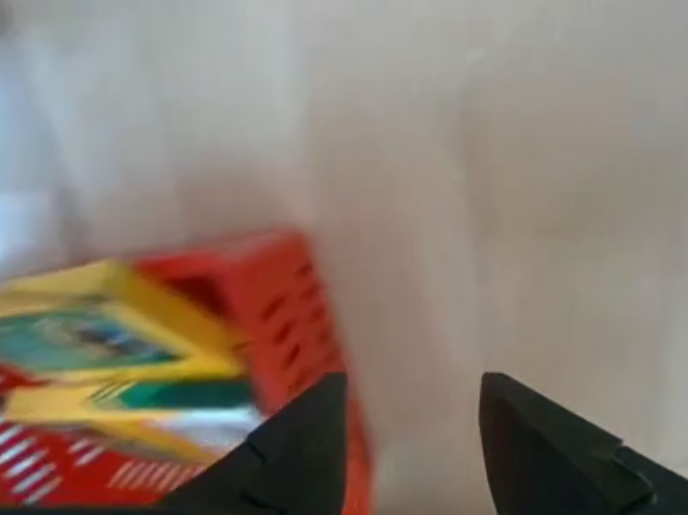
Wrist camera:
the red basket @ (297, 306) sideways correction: Left by 2.8 centimetres.
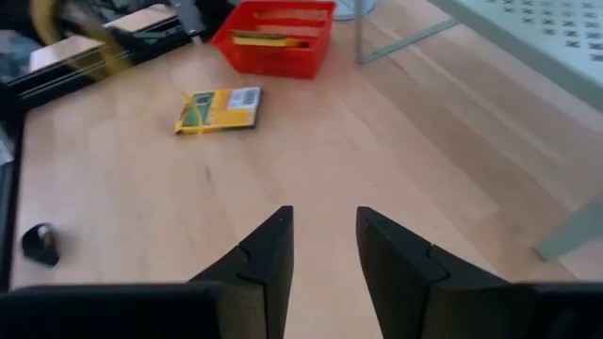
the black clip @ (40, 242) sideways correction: Left by 29.6 centimetres.
